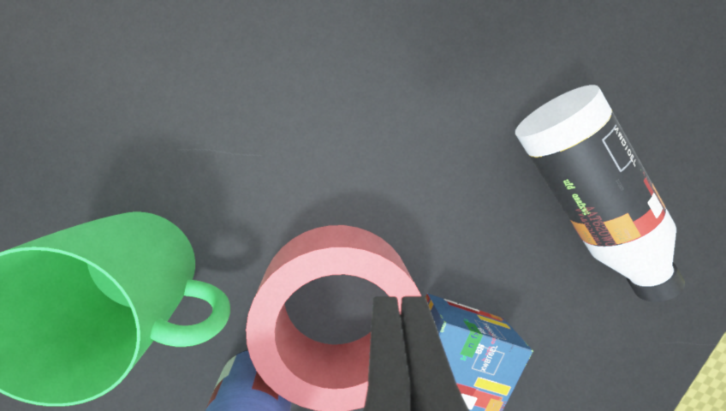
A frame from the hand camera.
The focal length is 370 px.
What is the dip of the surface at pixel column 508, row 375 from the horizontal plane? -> Roughly 0°.
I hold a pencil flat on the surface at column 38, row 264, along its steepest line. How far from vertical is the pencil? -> Roughly 3°.
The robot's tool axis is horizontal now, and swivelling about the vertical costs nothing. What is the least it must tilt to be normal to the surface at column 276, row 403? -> Roughly 0°.
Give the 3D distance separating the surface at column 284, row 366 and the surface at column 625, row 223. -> Roughly 8.8 inches.
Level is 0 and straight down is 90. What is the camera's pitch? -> Roughly 77°.
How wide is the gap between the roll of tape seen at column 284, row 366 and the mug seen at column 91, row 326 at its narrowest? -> Roughly 0.4 inches.
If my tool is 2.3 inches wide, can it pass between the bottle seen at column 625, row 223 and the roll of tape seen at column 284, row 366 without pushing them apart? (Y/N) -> Y.
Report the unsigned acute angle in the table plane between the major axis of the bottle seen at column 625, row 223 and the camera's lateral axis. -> Roughly 53°.
